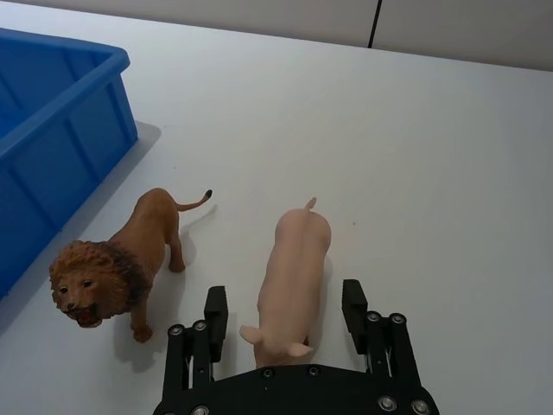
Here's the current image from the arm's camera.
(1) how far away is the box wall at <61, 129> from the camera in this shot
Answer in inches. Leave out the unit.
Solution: 8.0
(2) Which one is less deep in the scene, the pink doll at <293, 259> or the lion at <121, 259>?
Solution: lion
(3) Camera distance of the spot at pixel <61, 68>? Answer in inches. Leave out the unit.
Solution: 10.3
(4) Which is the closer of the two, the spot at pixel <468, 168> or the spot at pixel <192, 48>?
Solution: spot at pixel <468, 168>
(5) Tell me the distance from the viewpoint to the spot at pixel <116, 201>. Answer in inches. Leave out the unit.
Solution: 9.5
